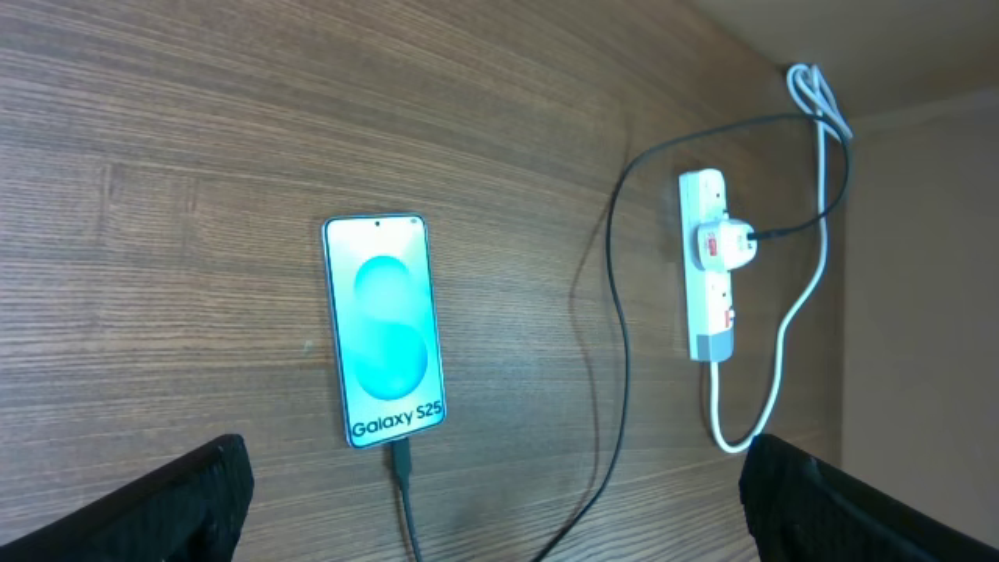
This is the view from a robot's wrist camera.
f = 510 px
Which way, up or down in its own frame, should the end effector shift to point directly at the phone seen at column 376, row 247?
down
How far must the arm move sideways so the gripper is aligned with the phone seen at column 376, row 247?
8.0 centimetres left
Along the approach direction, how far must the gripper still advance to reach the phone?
approximately 23.3 centimetres
